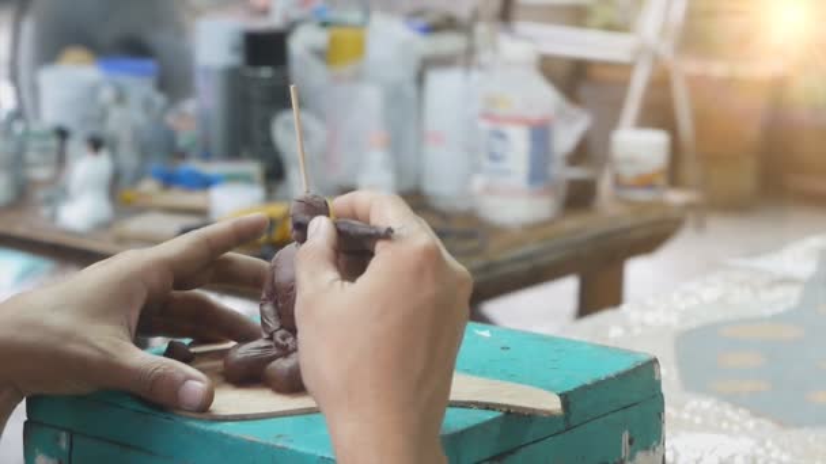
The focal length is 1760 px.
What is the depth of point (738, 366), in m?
1.714
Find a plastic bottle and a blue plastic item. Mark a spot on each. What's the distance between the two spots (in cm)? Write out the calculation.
Plastic bottle: pixel (518, 141), depth: about 228.1 cm
Blue plastic item: pixel (184, 177), depth: about 243.7 cm
Gap in the image plane: about 45.5 cm
Depth gap = 243.7 - 228.1 = 15.6 cm
Straight-line distance = sqrt(gap in the image plane^2 + depth gap^2) = sqrt(45.5^2 + 15.6^2) = 48.1 cm
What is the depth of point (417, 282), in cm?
123.9
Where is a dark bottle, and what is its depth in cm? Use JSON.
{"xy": [264, 95], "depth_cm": 243.2}
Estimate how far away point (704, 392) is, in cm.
164.9
